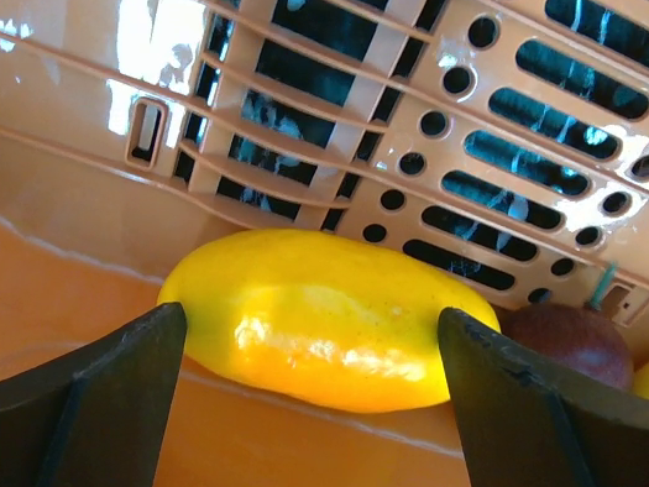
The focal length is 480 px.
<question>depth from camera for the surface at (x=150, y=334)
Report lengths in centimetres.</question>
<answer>11.6</answer>
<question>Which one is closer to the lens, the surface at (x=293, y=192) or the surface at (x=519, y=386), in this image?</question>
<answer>surface at (x=519, y=386)</answer>
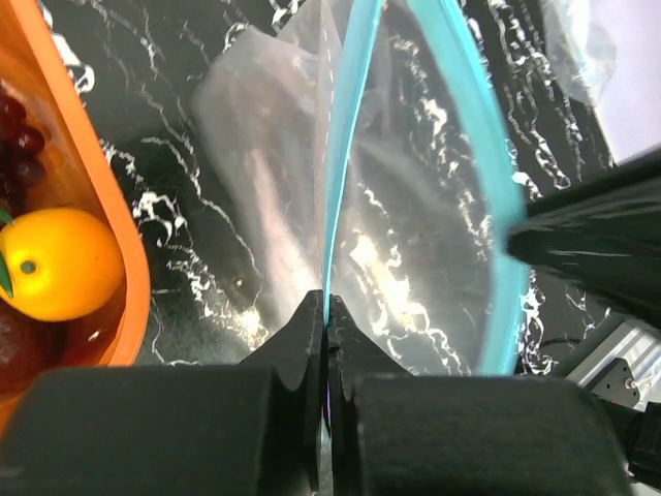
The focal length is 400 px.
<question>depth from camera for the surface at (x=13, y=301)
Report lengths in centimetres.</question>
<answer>20.7</answer>
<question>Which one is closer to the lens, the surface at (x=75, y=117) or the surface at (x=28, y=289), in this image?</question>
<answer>surface at (x=75, y=117)</answer>
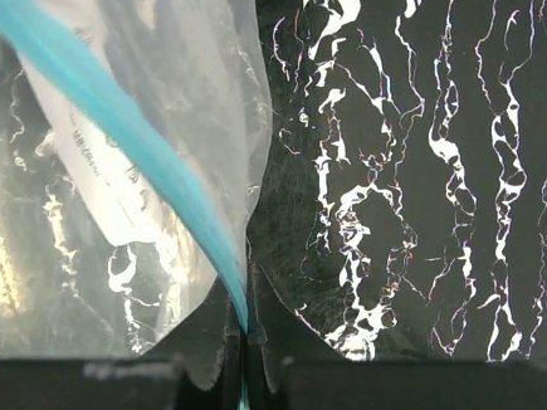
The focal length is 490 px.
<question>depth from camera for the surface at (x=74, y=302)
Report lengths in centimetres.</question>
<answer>35.0</answer>
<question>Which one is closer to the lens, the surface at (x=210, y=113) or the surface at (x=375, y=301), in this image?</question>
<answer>surface at (x=210, y=113)</answer>
